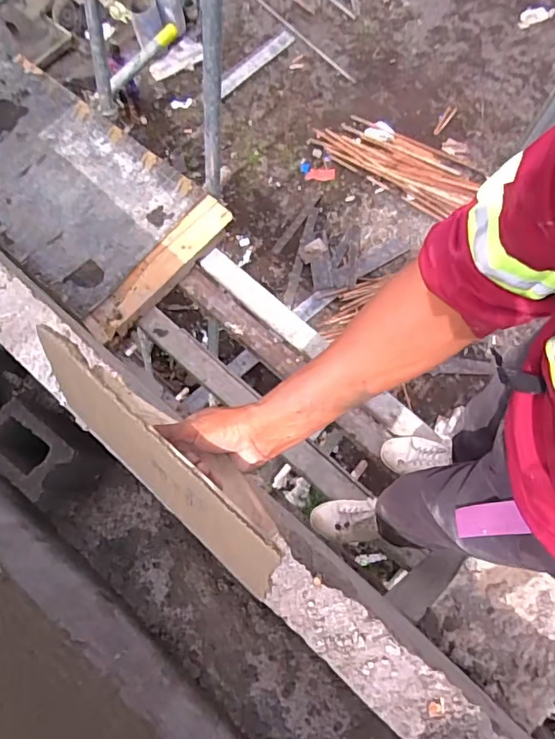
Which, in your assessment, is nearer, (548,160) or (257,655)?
(548,160)

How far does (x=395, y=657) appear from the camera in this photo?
0.635m

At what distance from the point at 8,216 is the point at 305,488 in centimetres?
121.5

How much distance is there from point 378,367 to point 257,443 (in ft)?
0.470

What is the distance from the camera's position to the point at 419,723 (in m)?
0.609

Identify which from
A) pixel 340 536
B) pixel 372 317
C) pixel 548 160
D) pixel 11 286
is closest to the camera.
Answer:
pixel 548 160

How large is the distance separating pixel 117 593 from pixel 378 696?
51.0 cm

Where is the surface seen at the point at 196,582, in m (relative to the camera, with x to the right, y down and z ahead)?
(-0.149, 0.395, 0.933)

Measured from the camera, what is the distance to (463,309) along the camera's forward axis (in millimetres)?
411

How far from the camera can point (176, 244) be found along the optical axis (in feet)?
4.891

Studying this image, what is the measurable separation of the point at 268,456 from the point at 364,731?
0.664m

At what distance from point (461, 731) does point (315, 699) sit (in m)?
0.345

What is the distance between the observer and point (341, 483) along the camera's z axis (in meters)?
1.399

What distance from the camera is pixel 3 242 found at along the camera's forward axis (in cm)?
151.8

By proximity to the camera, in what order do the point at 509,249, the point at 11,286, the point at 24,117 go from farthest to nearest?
the point at 24,117 > the point at 11,286 > the point at 509,249

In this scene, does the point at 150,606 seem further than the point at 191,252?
No

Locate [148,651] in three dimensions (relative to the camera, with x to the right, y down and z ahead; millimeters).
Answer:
(-211, 462, 828)

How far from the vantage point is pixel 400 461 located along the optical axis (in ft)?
4.426

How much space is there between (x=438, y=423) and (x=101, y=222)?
1151 millimetres

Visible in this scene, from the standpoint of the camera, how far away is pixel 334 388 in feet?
1.563

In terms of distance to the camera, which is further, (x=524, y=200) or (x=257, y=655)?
(x=257, y=655)

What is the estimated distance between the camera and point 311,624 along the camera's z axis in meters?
0.647

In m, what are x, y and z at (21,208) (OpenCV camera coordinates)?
(-0.791, -0.500, 1.561)
